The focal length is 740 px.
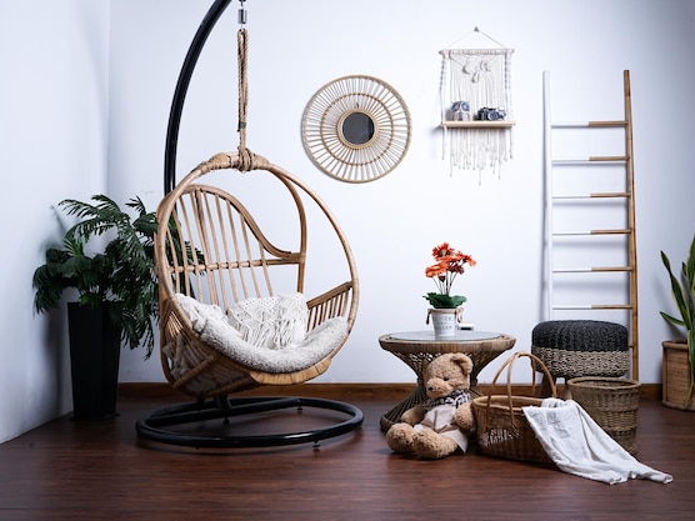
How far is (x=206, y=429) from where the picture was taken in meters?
3.44

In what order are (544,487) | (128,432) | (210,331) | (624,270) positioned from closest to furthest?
(544,487) → (210,331) → (128,432) → (624,270)

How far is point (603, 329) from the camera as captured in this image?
3.54 metres

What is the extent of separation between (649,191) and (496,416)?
2.15 metres

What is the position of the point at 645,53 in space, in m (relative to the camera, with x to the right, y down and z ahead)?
(1.77, -1.23, 4.33)

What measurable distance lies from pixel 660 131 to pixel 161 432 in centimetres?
325

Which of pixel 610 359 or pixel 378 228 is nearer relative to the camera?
pixel 610 359

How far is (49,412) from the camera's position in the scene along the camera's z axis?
3654 millimetres

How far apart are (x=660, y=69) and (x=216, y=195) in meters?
2.70

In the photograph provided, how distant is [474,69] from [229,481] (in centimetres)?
287

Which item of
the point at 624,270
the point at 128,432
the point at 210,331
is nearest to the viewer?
the point at 210,331

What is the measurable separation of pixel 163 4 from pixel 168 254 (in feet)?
5.66

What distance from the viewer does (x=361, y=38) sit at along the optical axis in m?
4.42

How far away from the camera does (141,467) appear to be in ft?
8.94

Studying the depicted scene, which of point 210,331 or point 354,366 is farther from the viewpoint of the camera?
point 354,366

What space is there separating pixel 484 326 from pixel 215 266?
163 centimetres

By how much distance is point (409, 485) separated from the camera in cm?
247

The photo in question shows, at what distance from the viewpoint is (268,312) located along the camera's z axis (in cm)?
349

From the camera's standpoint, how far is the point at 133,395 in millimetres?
4353

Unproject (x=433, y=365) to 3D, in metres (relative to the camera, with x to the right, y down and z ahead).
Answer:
(0.36, 0.44, 3.08)

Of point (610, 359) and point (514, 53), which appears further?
point (514, 53)

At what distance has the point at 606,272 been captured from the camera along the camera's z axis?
14.1 feet

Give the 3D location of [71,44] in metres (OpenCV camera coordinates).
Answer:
(-1.45, -1.14, 3.91)
